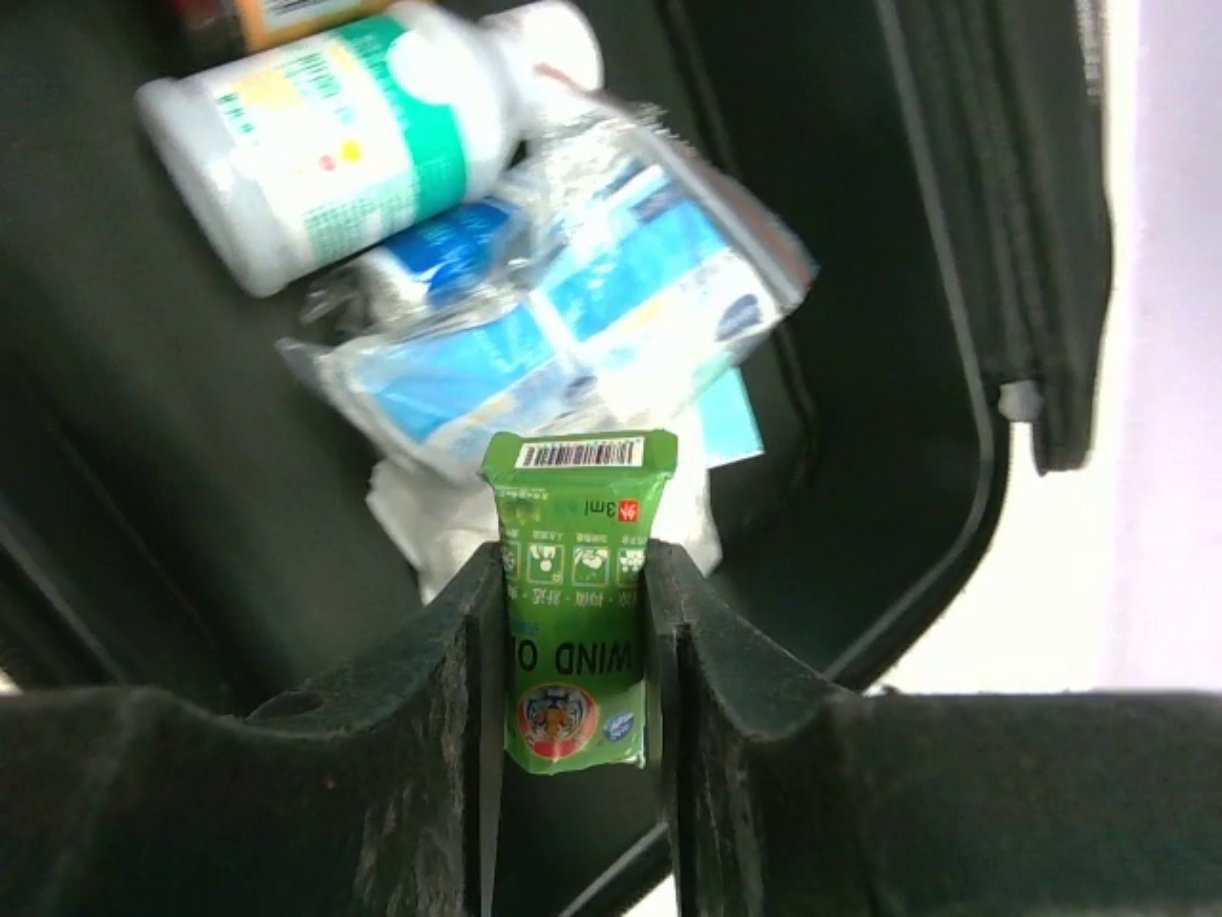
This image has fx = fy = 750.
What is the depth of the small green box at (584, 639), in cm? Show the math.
True size ≈ 5.7 cm
Opposite edges: (579, 434), (588, 766)
Size in pixels = sqrt((588 - 579)^2 + (766 - 434)^2) = 332 px
Depth = focal length * true size / size in pixels = 750 * 5.7 / 332 = 12.9 cm
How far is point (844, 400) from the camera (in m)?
0.270
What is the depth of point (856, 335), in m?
0.248
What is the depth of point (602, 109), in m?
0.173
